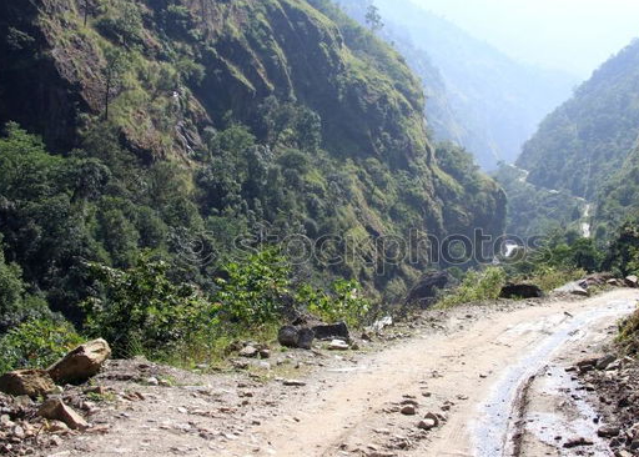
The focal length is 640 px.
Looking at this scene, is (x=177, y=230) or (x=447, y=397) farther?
(x=177, y=230)

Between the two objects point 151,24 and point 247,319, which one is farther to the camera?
point 151,24

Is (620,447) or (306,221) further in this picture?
(306,221)

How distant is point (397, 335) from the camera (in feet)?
39.1

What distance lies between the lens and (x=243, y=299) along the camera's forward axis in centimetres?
1100

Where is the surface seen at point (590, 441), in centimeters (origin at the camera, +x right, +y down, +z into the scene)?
(254, 199, 576)

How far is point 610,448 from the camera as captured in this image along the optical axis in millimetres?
5483

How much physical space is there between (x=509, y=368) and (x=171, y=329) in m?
5.07

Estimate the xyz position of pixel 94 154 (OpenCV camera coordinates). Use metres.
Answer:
(-19.47, -6.40, 57.25)

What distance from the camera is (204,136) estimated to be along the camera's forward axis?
245 feet

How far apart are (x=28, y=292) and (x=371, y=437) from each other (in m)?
41.5

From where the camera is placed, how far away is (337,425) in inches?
247

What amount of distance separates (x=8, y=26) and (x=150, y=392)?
60.4 m

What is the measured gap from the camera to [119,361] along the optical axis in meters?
7.38

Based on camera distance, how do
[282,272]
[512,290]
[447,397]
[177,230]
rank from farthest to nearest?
1. [177,230]
2. [512,290]
3. [282,272]
4. [447,397]

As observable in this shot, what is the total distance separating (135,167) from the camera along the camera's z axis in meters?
59.7

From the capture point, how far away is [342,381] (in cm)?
818

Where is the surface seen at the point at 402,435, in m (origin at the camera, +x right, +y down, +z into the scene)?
(0.81, 2.01, 6.12)

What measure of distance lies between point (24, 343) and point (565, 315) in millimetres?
11819

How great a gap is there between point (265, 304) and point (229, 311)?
2.04 feet

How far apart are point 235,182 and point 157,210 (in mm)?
12357

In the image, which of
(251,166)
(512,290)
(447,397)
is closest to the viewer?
(447,397)

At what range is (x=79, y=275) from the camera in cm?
4371
